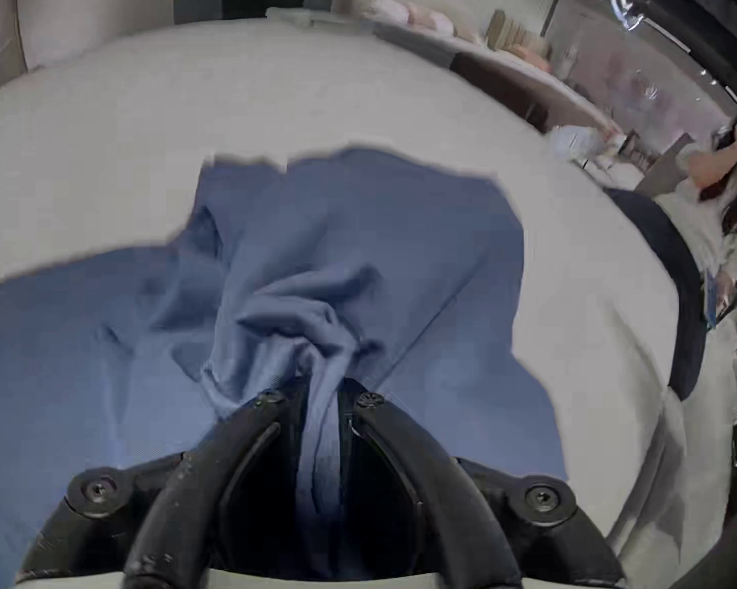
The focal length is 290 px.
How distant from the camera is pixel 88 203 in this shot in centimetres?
13.3

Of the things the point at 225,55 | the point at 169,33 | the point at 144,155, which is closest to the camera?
the point at 144,155

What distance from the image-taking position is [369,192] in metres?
0.19

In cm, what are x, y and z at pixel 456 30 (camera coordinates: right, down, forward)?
(102.7, -260.8, 200.2)

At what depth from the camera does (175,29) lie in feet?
1.62

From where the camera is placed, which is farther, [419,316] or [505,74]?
[505,74]

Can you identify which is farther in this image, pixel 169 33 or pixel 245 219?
pixel 169 33

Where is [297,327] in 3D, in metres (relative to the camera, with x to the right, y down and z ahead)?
(-0.031, 0.015, 0.126)

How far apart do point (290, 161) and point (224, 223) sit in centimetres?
9.0

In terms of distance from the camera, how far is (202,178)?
0.17m

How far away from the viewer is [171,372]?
105mm

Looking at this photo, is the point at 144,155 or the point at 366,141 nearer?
the point at 144,155

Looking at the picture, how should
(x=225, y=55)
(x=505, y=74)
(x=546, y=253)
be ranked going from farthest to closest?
(x=505, y=74) → (x=225, y=55) → (x=546, y=253)

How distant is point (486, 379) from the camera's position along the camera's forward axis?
0.15 m

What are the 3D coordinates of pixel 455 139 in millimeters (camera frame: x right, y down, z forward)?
(115, -191, 318)

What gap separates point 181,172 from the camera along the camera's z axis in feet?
0.56

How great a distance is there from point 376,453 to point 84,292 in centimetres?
16.5

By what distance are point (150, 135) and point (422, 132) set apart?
296mm

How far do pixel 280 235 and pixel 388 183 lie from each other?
97 mm

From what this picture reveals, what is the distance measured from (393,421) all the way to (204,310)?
0.334 feet

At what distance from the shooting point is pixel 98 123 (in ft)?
0.59

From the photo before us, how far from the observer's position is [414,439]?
0.234 ft

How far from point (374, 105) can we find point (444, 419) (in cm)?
35.3
